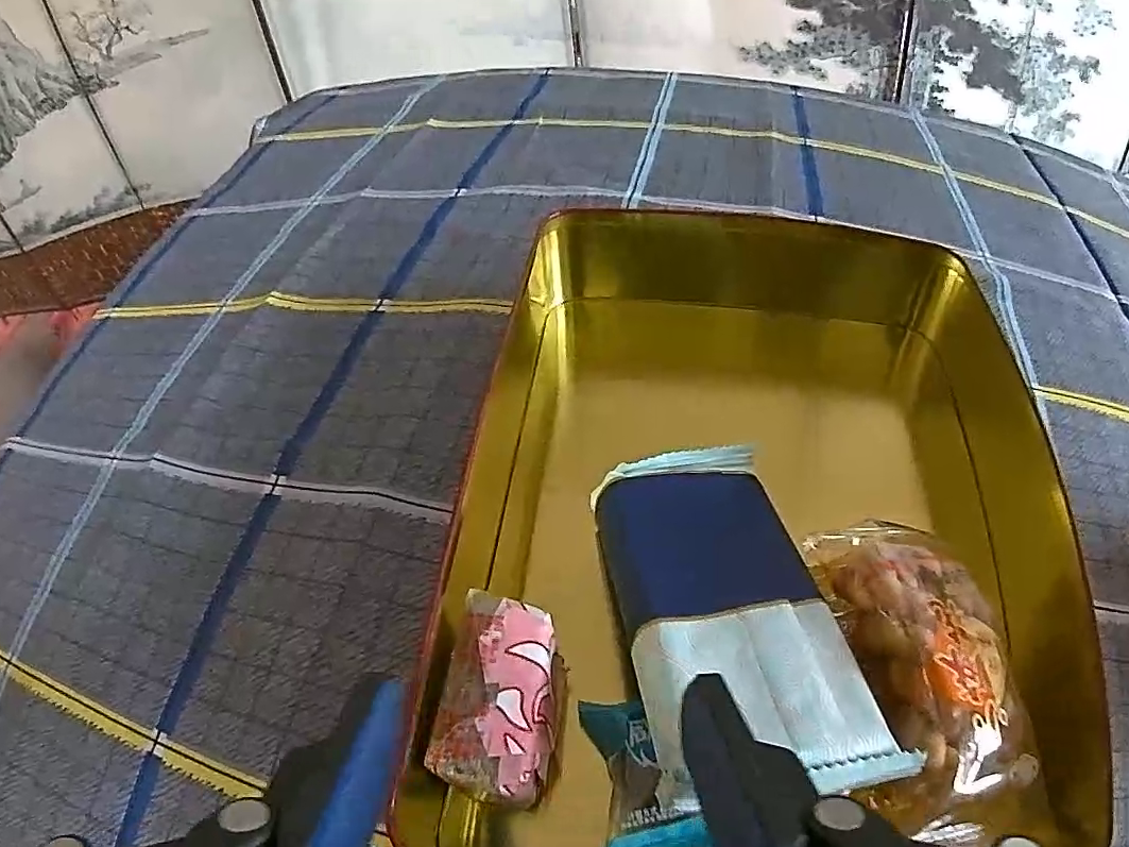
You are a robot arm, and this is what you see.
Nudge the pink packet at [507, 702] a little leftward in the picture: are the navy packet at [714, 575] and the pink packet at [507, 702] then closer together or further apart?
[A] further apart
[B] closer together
A
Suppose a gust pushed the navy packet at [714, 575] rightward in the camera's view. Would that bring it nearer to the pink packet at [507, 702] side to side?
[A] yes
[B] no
B
